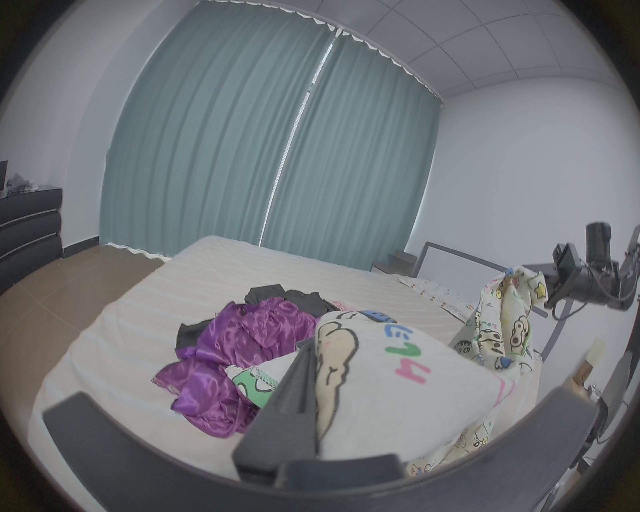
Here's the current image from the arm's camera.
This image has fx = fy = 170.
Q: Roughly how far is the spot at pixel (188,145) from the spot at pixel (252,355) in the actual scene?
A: Best guess: 1.654 m.
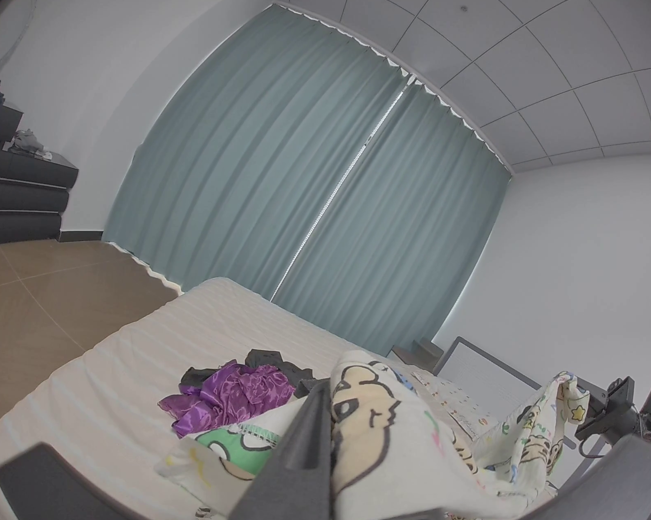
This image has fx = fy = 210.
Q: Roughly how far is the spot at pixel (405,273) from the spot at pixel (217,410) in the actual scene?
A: Best guess: 1.774 m.
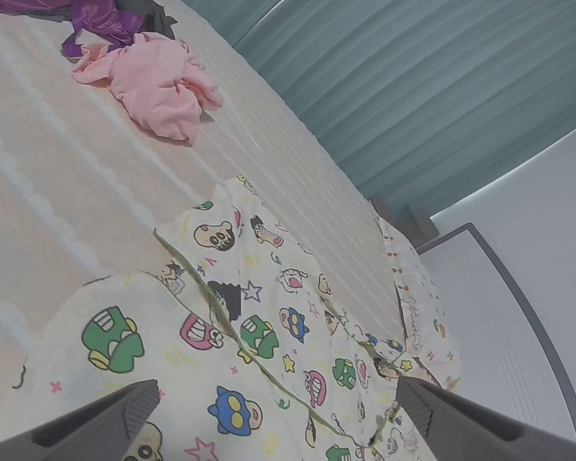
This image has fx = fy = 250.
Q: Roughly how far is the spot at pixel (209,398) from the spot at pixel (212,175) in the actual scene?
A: Best guess: 0.292 m.
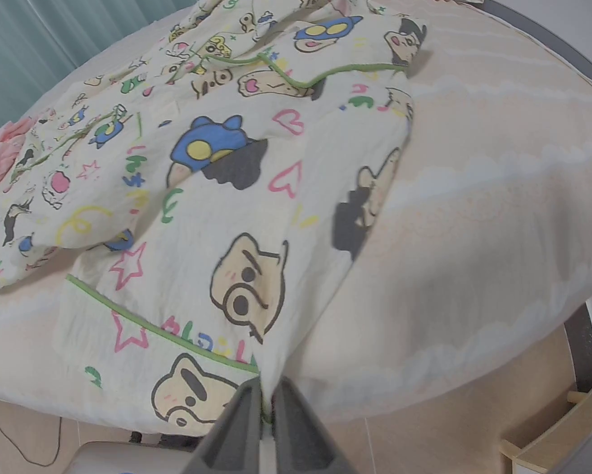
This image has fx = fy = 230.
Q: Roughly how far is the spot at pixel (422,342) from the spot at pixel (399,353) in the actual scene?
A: Best guess: 0.010 m.
